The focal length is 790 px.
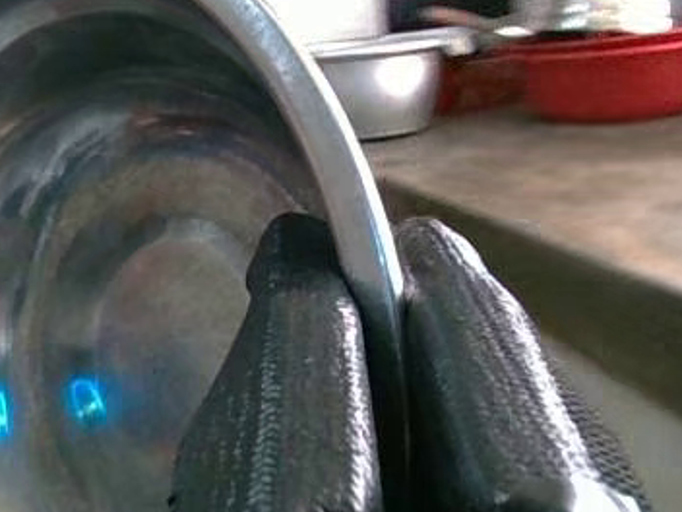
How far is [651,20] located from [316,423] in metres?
1.015

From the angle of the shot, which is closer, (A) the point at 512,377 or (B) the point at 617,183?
(A) the point at 512,377

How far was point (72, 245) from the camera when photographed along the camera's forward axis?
0.524ft

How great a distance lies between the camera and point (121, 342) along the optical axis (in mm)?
158

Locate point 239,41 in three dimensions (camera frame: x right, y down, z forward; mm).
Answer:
(-12, -24, 87)

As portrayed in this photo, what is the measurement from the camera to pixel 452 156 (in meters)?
0.887

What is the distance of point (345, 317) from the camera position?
2.90 inches

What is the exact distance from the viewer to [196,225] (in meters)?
0.146

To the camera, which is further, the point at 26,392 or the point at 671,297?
the point at 671,297

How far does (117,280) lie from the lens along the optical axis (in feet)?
0.518

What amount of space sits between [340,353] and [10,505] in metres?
0.121

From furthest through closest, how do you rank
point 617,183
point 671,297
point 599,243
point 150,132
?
point 617,183
point 599,243
point 671,297
point 150,132

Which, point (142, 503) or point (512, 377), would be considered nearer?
point (512, 377)

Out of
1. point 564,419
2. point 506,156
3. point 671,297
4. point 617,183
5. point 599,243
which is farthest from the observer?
point 506,156

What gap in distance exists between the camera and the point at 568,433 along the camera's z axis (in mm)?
63

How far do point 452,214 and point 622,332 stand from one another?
0.214m

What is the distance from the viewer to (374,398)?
7.7cm

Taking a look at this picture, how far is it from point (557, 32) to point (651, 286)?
0.588 metres

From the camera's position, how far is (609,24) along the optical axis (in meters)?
0.956

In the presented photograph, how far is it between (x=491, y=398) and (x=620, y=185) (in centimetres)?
67.4

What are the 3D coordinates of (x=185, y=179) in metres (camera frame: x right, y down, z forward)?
(-0.029, -0.014, 0.145)

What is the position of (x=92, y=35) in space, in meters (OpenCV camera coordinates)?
(-0.044, -0.039, 0.133)

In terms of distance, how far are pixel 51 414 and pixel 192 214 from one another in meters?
0.055
